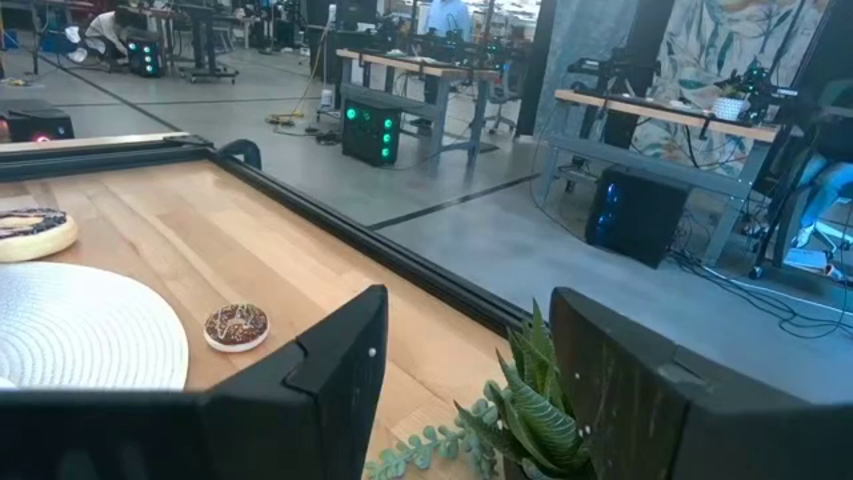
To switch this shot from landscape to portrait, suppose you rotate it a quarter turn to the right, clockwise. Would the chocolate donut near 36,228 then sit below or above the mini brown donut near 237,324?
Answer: Above
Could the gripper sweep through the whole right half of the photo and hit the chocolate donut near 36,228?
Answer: No
